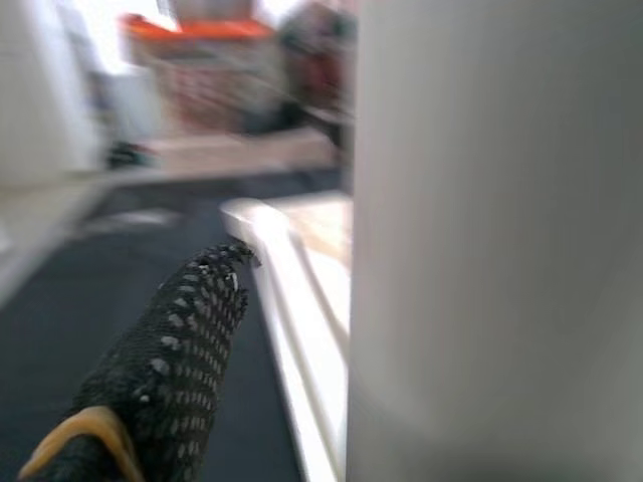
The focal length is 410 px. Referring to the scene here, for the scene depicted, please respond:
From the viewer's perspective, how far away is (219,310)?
74mm

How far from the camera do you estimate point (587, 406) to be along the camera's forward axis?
5.2 cm

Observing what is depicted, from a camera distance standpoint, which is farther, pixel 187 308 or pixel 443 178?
pixel 187 308

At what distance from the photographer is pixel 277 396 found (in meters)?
0.31

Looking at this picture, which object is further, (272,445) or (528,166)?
(272,445)

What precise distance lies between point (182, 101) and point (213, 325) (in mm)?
1017

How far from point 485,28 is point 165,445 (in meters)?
0.07

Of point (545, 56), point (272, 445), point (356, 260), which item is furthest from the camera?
point (272, 445)

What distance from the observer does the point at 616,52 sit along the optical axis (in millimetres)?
39

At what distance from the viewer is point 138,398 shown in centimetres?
6.0

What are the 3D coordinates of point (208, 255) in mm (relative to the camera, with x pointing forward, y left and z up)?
(94, 28, -4)

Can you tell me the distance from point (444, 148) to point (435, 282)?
1.7 cm

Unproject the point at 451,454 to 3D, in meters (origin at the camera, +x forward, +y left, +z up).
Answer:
(0.061, -0.018, -0.033)

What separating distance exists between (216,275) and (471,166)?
2.15 inches

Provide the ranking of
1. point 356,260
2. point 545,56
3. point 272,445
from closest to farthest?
point 545,56 < point 356,260 < point 272,445

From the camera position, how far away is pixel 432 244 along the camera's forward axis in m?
0.05

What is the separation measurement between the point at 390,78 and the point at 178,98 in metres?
1.04

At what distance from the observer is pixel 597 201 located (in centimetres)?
4.3

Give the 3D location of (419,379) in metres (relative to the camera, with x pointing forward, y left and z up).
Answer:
(0.060, -0.013, -0.021)

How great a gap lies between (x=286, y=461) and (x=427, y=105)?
0.886 feet

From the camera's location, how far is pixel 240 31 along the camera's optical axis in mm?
932

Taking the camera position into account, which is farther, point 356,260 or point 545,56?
point 356,260

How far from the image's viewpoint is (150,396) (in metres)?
0.06
